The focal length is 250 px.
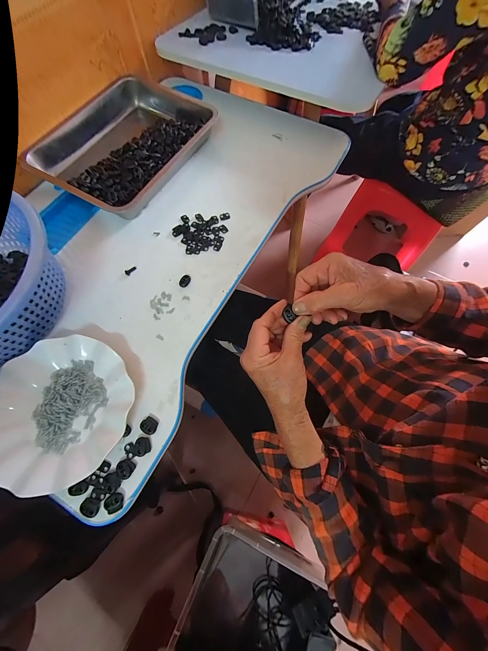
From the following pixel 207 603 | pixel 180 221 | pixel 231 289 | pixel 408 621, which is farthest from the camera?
pixel 207 603

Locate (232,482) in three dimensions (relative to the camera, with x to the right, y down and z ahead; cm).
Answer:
(-4.3, 57.4, 90.4)

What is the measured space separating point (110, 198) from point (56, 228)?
14.4cm

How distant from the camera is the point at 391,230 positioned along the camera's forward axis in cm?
128.1

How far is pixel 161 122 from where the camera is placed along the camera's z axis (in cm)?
49.3

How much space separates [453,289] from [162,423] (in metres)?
0.397

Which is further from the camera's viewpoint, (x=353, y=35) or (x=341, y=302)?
(x=353, y=35)

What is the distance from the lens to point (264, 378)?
0.273 meters

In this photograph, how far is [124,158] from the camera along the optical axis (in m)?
0.451

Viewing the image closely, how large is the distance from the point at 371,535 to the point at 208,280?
0.387 m

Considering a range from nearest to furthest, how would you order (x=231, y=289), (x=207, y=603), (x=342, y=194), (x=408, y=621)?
1. (x=408, y=621)
2. (x=231, y=289)
3. (x=207, y=603)
4. (x=342, y=194)

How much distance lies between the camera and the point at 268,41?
21.05 inches

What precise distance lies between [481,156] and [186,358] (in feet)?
2.503

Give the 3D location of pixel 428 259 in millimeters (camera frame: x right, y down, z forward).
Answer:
(1071, -382, 1433)

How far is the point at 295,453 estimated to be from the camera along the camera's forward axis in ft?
0.927

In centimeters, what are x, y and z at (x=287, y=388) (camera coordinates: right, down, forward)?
(4.7, 6.9, 27.1)

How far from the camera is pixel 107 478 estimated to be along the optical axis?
11.71 inches

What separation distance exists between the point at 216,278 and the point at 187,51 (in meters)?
0.515

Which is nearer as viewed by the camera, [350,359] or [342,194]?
[350,359]

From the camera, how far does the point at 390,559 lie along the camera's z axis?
248 millimetres

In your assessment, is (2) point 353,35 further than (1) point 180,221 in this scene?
Yes

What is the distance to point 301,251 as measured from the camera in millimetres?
1434

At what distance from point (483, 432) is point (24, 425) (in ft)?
1.701
